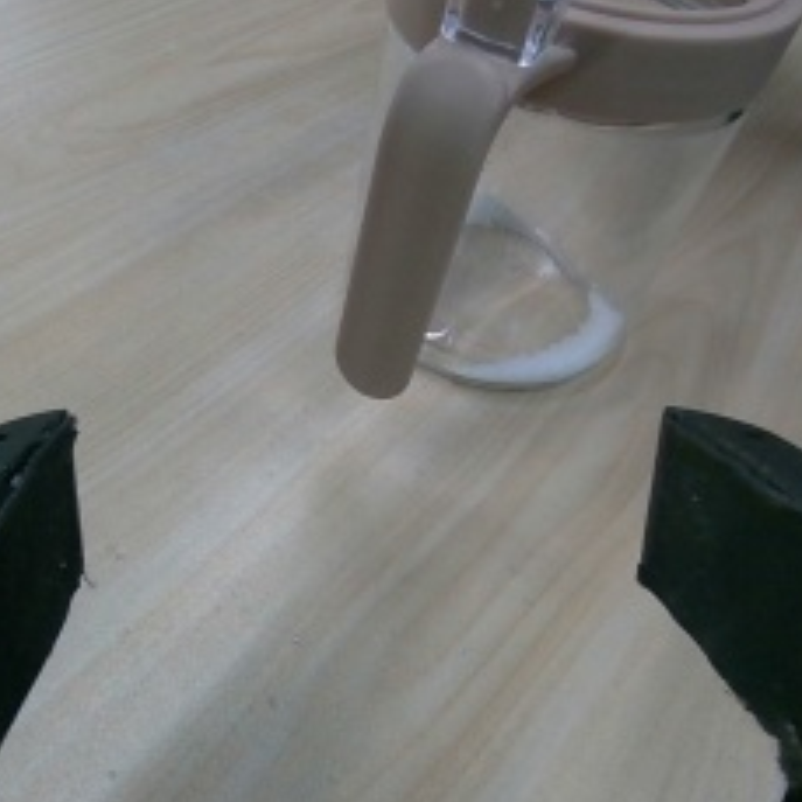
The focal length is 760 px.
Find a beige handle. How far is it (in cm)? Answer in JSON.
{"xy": [460, 85], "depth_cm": 11.7}
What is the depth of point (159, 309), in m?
0.201
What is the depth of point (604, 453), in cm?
18.4
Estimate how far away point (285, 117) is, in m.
0.270
